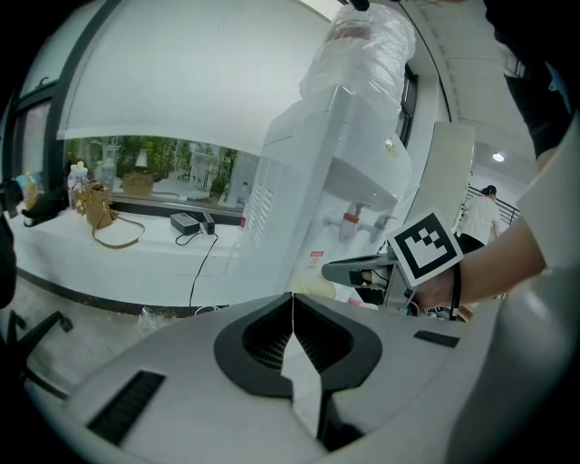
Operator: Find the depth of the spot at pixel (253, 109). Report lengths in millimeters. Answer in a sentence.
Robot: It's roughly 563 mm from the lens.
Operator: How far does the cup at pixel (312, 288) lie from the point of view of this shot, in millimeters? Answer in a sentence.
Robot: I'd estimate 268 mm.
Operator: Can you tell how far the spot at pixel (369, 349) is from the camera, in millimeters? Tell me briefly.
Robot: 44 mm, roughly.
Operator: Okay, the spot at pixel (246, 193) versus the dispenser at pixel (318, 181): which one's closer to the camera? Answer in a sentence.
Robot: It looks like the dispenser at pixel (318, 181) is nearer.
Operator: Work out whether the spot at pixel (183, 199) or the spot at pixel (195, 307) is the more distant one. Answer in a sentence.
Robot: The spot at pixel (183, 199) sits farther back.
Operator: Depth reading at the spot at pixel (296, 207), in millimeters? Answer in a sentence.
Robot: The camera is 175 mm from the spot at pixel (296, 207).
